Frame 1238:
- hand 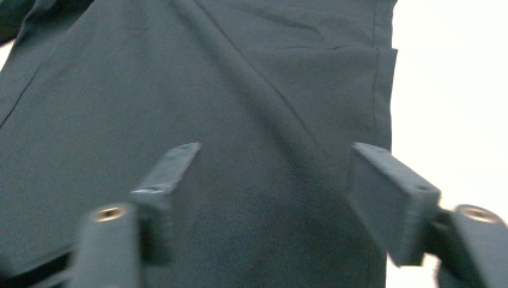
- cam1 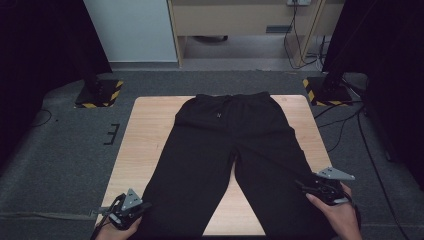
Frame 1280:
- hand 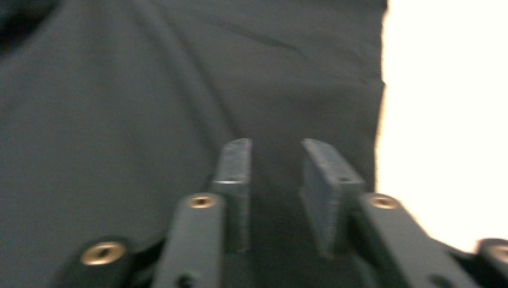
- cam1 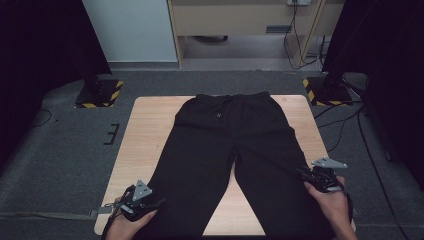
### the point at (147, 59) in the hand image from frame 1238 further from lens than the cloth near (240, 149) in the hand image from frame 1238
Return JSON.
{"result": true}

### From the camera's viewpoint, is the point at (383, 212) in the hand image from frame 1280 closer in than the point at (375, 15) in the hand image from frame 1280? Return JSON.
{"result": true}

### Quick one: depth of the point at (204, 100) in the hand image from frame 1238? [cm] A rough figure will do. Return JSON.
{"result_cm": 18}

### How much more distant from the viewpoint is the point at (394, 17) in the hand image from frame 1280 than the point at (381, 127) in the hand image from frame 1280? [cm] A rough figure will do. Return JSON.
{"result_cm": 5}

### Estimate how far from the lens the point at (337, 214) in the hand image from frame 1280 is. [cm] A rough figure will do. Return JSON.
{"result_cm": 7}

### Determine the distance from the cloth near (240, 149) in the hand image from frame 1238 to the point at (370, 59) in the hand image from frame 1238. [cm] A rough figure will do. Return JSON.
{"result_cm": 11}

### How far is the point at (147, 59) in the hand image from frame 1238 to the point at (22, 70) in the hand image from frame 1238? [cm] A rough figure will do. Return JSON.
{"result_cm": 9}

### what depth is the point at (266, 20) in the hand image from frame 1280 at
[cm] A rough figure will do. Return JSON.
{"result_cm": 19}

